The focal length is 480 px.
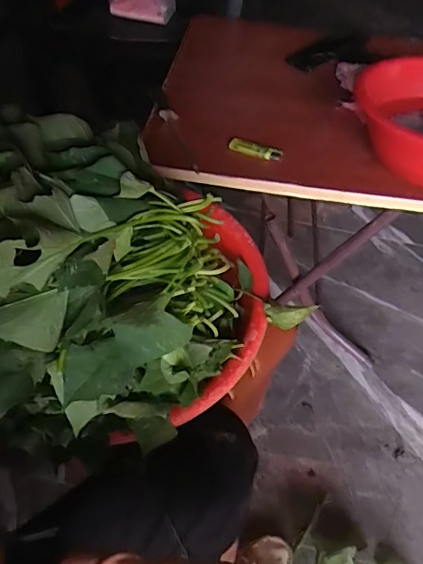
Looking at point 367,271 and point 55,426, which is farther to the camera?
point 367,271

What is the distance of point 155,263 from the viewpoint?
1.441ft

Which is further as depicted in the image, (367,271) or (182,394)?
(367,271)

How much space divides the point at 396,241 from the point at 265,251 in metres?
0.322

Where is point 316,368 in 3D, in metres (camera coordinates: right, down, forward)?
(0.205, 0.168, 0.941)

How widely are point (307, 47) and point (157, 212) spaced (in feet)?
1.875

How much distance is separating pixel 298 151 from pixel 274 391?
46.2 centimetres

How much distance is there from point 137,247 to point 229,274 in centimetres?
12.8

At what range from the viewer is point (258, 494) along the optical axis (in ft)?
2.657

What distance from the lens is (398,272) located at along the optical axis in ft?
3.586

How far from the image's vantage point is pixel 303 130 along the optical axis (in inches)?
27.91

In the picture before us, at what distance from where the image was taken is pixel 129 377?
16.70 inches

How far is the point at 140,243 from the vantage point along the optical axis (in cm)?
44.2

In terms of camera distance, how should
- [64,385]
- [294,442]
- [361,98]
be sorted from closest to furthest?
[64,385] < [361,98] < [294,442]

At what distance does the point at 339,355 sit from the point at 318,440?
0.609 ft

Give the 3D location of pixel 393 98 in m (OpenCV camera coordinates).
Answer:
(0.281, -0.284, 0.731)

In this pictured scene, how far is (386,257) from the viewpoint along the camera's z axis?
1.113 meters

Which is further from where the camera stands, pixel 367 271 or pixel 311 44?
pixel 367 271

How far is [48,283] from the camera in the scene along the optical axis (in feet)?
1.296

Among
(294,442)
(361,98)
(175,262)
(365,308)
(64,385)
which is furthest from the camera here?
(365,308)

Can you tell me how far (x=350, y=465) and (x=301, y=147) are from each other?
536mm

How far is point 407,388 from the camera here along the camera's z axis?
92.9 cm

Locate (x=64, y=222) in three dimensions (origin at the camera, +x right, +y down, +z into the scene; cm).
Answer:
(-11.9, -4.9, 38.6)
